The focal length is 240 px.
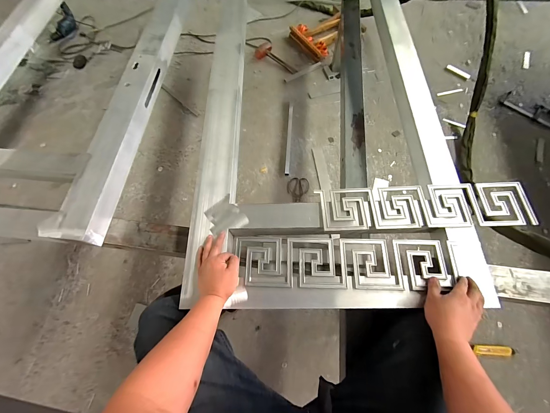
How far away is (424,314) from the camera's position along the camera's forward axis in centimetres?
50.8

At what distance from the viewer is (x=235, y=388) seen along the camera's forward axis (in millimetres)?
475

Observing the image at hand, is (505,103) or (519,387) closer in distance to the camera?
(519,387)

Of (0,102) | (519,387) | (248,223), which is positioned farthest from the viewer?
(0,102)

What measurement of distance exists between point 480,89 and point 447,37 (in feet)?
2.24

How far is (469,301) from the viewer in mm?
488

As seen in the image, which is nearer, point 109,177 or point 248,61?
point 109,177

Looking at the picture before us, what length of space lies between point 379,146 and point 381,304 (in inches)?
38.27

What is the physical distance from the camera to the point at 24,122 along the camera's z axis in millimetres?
1504

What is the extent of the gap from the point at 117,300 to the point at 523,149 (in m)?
2.11

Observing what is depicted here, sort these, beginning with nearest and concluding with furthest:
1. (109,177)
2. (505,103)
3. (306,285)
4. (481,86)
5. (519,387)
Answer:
(306,285) → (109,177) → (519,387) → (481,86) → (505,103)

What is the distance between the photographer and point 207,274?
52.1 cm

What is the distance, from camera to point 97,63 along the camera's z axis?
5.319ft

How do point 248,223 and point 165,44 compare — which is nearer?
point 248,223

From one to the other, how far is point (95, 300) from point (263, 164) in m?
0.97

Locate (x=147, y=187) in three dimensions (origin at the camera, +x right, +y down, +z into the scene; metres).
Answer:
(-0.672, -0.101, 1.271)

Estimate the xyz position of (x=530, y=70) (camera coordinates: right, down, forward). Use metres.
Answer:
(1.552, -0.827, 1.466)

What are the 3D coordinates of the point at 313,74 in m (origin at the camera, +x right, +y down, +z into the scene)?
(0.239, -0.826, 1.511)

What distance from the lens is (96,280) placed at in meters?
1.06

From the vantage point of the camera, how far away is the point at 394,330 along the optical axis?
523 millimetres

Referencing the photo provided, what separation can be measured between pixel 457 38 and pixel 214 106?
1781 millimetres

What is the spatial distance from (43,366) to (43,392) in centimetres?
9.1

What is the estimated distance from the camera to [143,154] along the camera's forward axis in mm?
1391
